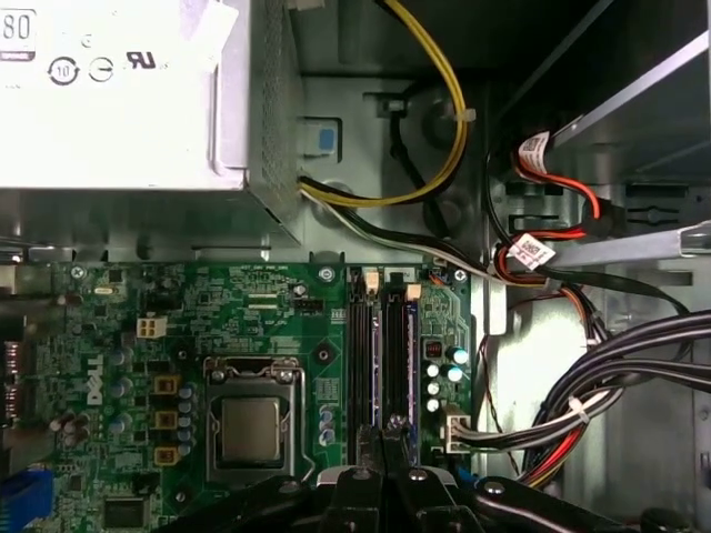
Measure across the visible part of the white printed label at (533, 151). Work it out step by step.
Real size ≈ 1.4 cm
Endpoints: (532, 170), (534, 136)
Size in the image = √((534 − 532)² + (170 − 136)²) = 34 px
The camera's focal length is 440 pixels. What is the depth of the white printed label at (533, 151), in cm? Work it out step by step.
Distance = focal length × real size / size in the image = 440 × 1.4 / 34 = 18.1 cm
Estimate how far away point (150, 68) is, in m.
0.097
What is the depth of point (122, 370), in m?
0.233
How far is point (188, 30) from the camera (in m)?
0.098
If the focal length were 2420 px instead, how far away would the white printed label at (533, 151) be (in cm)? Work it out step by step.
Distance = focal length × real size / size in the image = 2420 × 1.4 / 34 = 99.6 cm
